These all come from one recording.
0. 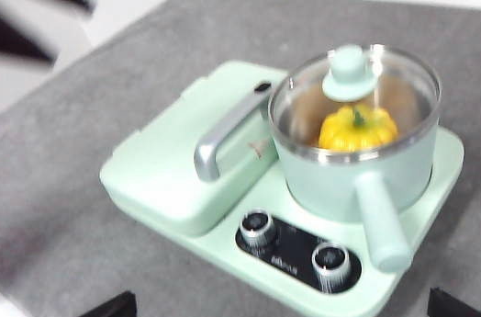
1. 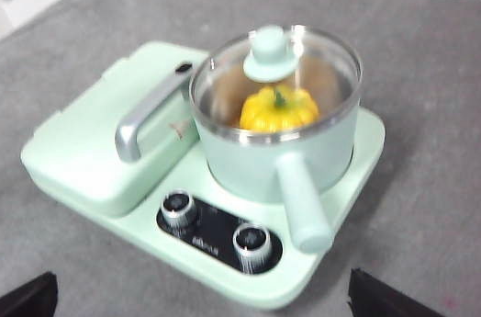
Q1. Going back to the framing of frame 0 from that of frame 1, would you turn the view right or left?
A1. left

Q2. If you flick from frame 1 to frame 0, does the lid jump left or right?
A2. right

